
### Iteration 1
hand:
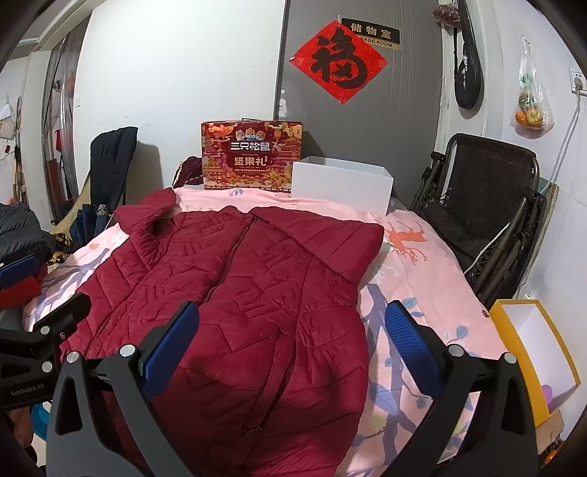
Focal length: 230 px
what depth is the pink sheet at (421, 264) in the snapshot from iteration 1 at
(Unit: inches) That's 20.9 inches.

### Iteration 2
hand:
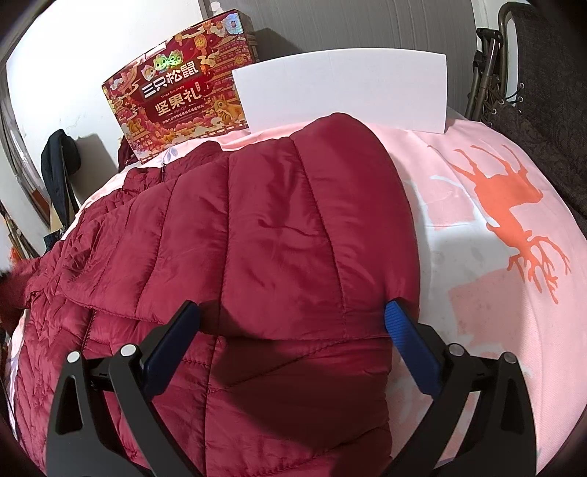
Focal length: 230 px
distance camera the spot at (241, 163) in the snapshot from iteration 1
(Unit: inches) That's 33.6 inches.
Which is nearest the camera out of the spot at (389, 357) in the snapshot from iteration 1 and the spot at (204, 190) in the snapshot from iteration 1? The spot at (389, 357) in the snapshot from iteration 1 is nearer.
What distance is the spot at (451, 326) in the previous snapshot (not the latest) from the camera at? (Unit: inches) I'd say 13.3 inches.
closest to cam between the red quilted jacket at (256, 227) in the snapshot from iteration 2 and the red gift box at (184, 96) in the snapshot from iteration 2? Should be the red quilted jacket.
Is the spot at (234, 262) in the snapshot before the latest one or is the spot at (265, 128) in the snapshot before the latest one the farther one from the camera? the spot at (265, 128) in the snapshot before the latest one
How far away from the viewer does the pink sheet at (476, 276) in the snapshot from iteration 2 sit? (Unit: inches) The pink sheet at (476, 276) in the snapshot from iteration 2 sits about 4.8 inches away.
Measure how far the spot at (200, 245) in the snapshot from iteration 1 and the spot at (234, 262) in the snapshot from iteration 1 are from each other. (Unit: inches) 3.6 inches
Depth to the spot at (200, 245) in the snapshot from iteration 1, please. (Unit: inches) Depth: 18.2 inches.
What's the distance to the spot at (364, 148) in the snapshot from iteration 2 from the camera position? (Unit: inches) About 5.8 inches.
